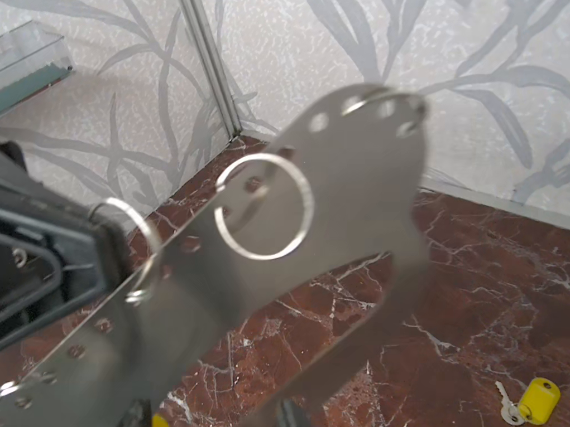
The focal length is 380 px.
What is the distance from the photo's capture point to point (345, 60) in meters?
0.651

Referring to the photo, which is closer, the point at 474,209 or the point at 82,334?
the point at 82,334

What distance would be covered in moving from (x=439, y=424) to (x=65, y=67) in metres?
0.655

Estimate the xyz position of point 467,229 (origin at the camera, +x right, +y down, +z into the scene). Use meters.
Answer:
(0.242, 0.020, 0.588)

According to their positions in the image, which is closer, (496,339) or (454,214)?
(496,339)

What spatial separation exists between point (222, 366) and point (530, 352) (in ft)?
1.138

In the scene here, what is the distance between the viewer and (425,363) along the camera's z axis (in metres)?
0.473

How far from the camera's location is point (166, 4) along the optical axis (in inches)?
28.89

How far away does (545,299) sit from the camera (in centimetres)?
50.3

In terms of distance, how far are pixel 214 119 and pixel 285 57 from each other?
10.70 inches

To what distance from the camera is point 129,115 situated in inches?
29.46

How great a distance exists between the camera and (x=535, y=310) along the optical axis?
496 mm

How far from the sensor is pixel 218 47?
32.41 inches

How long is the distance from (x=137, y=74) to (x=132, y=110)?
0.071 meters

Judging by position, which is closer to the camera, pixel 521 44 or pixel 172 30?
pixel 521 44

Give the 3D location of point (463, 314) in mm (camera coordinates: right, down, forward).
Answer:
(203, 112, 506)

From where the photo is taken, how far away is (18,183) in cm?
9.5
